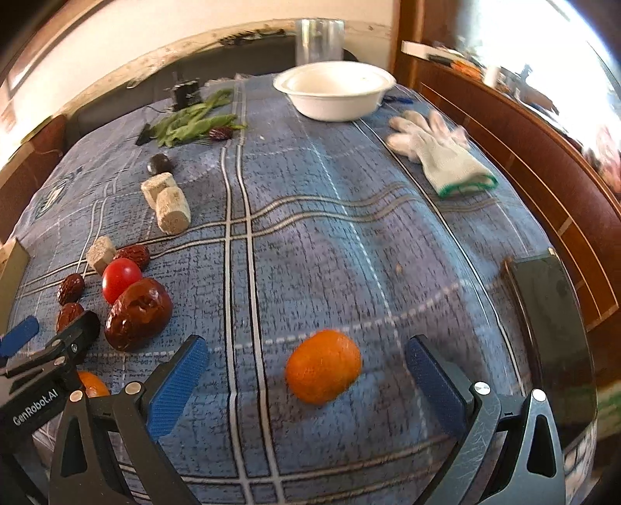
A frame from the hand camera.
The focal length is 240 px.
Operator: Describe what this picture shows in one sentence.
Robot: A robot gripper reaches over a table covered with a blue plaid cloth, on which lie fruits, leafy greens, a white bowl and white gloves.
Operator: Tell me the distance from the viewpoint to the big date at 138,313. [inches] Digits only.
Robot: 3.7
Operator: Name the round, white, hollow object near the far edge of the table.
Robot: A white bowl
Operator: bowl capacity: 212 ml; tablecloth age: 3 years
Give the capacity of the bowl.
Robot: 212 ml
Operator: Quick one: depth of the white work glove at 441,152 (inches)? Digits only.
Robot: 7.0
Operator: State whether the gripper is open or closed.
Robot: The gripper is open.
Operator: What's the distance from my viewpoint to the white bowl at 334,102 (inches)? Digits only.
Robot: 8.2
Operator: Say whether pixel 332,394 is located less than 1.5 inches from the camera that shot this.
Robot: No
